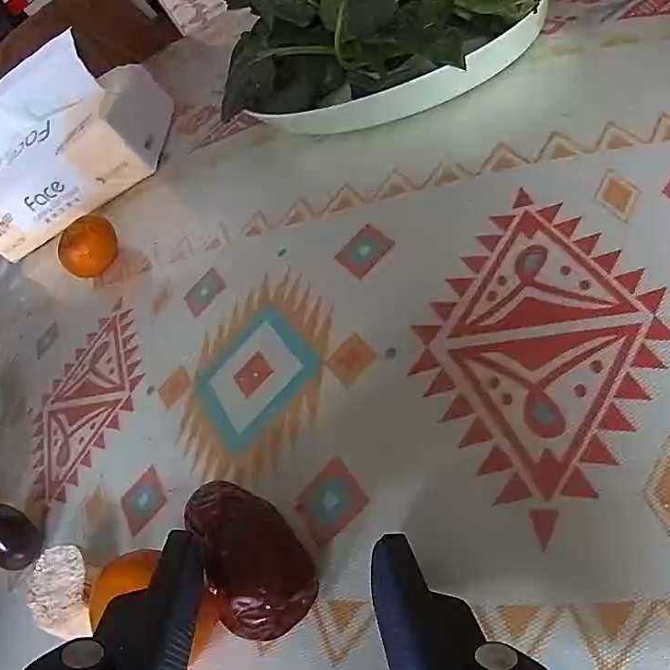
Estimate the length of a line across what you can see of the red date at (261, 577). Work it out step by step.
Real size ≈ 4.1 cm
Endpoints: (229, 482), (281, 636)
Size in the image = √((281 − 229)² + (636 − 482)²) = 163 px
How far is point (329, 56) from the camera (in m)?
0.22
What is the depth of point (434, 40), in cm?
17.3
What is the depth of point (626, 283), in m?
0.13
